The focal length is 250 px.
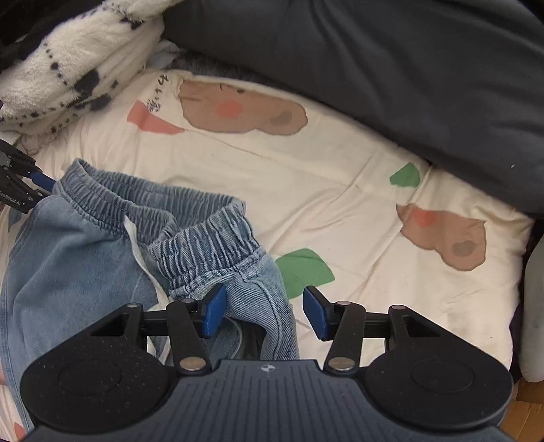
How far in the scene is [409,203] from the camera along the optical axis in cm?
28.5

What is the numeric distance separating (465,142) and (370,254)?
20.1cm

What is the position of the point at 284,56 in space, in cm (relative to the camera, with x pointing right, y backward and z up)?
(1.6, -28.3, 23.8)

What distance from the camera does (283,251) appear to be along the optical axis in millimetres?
269

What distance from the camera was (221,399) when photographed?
0.155ft

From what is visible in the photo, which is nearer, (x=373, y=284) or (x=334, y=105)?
(x=373, y=284)

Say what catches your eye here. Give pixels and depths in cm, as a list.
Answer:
- jeans [84,244]: 24.6 cm
- dark grey duvet [407,85]: 23.9 cm

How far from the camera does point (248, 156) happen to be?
0.301 metres

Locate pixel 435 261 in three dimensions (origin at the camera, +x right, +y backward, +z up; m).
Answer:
(0.194, -0.255, -0.035)

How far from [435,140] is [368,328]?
0.985 feet

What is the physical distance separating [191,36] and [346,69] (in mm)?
233

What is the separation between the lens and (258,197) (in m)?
0.286

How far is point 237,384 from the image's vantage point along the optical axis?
0.173ft

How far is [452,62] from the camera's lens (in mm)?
183

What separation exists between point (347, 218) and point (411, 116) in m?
0.167

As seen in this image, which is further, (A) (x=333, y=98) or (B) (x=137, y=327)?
(A) (x=333, y=98)

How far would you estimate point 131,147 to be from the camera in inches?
11.75
